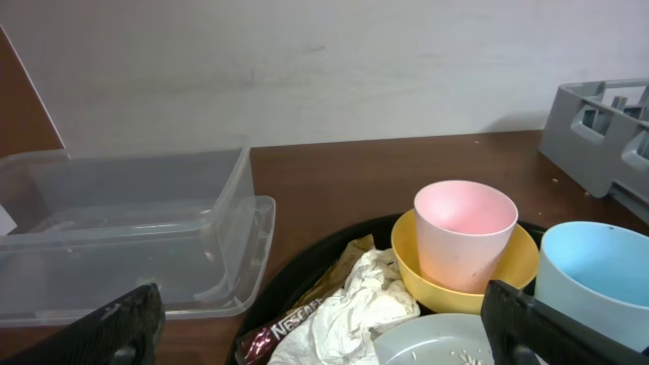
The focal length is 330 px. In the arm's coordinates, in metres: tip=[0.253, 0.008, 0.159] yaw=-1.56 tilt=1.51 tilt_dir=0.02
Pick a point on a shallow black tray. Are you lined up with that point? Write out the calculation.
Shallow black tray: pixel (302, 272)
Spot straight below the gripper: below the image
Offset right in the image ~ -0.034 m
Offset up in the image ~ 0.169 m
Image right, in the arm's axes = (cos(yaw), sin(yaw)) = (cos(-1.56), sin(-1.56)) = (0.011, -1.000)
Image up, in the arm's axes = (-sin(yaw), cos(yaw)) = (1.000, 0.011)
Move = offset right * image right + offset up * image up = -0.034 * (0.011, -1.000) + 0.169 * (1.000, 0.011) = (0.169, 0.036) m
Goal = tip + move = (0.253, 0.008) + (0.169, 0.036) = (0.422, 0.044) m
Distance to move = sqrt(0.169**2 + 0.036**2) = 0.173 m
Lined up (within 0.02 m)? 0.173 >= 0.02, so no
